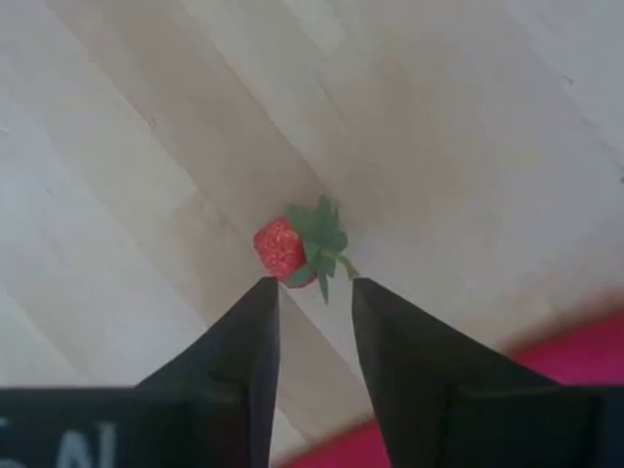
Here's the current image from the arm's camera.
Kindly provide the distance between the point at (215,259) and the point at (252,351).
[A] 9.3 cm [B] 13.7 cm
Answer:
[B] 13.7 cm
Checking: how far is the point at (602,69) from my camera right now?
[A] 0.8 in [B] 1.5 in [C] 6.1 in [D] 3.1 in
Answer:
[C] 6.1 in
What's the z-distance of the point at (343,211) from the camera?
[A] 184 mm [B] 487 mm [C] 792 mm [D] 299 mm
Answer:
[A] 184 mm
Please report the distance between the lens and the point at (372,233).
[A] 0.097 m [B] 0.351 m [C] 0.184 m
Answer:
[C] 0.184 m
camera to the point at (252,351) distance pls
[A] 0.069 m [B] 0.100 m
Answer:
[A] 0.069 m
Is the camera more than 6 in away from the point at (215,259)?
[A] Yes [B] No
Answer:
[A] Yes
